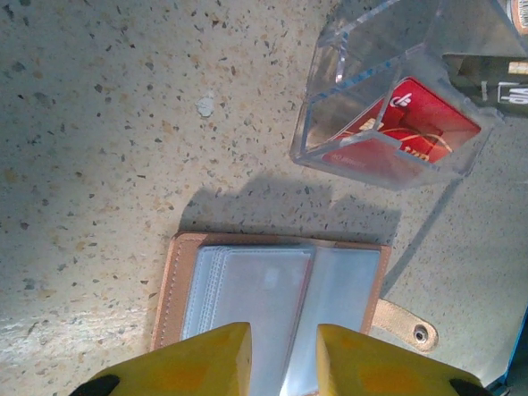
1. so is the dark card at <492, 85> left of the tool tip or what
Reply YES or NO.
NO
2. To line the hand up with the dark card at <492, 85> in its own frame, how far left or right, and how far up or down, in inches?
right by 3.5 in, up by 2.2 in
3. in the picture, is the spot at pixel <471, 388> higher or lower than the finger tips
lower
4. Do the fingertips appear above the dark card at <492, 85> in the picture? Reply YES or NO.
NO
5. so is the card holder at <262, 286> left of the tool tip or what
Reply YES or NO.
YES
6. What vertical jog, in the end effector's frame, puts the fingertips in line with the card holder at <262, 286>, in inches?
down by 1.4 in
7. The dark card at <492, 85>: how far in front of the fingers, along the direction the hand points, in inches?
3.5 in
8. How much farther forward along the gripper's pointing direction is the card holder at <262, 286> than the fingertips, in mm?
68 mm
